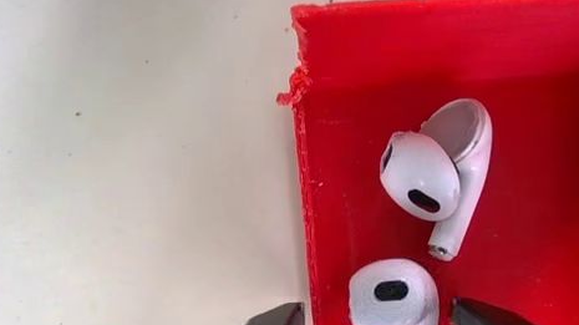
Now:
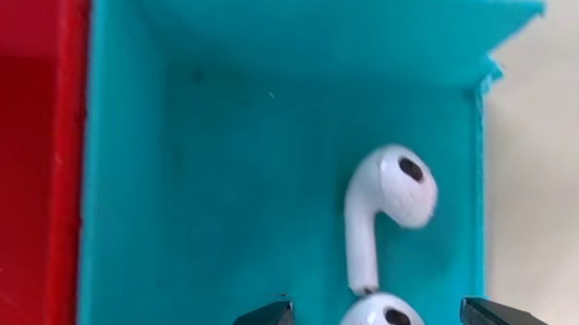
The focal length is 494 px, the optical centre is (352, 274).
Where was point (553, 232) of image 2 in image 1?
out of view
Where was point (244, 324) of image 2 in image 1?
on the gripper
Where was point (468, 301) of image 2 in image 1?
on the gripper
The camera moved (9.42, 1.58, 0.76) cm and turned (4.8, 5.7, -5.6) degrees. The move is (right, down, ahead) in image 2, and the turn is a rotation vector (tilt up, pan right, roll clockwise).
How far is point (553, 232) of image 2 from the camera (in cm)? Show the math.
Same point in image 1: out of view, so can't triangulate
Estimated depth ≈ 13.4 cm
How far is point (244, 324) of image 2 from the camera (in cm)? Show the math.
Same point in image 1: it moves with the camera, so can't triangulate
Estimated depth ≈ 8.6 cm
